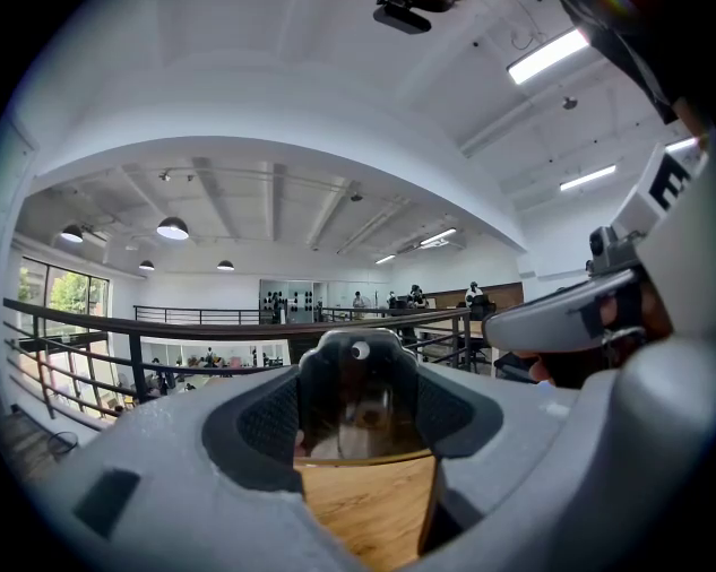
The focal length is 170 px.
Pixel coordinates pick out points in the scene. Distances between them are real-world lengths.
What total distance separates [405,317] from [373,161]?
130.3cm

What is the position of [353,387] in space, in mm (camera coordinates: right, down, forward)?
(-2, 50, 77)

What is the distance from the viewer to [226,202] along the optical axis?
3156 millimetres

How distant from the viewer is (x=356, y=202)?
11.998ft

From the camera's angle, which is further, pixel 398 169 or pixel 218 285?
pixel 218 285

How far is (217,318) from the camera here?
4.43m

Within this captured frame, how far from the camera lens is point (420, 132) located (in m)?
1.71

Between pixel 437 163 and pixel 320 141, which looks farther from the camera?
pixel 437 163

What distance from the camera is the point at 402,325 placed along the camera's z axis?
3.913 feet

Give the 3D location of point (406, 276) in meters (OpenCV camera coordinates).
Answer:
(1.744, -0.344, 5.971)

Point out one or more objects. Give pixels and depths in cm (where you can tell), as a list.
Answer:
- railing (221, 330): 71.1 cm
- windows (51, 293)
- metal plate (356, 393): 7.7 cm

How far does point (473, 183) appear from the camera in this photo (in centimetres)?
213.1

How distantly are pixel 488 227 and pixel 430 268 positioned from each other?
3536 mm

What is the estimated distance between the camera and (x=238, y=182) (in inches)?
105.77

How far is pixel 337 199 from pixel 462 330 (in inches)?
131.63

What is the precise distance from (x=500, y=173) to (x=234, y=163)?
503.7cm

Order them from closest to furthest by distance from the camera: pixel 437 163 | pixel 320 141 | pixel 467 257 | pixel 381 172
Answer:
1. pixel 320 141
2. pixel 381 172
3. pixel 437 163
4. pixel 467 257

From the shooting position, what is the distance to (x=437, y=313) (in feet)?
4.52
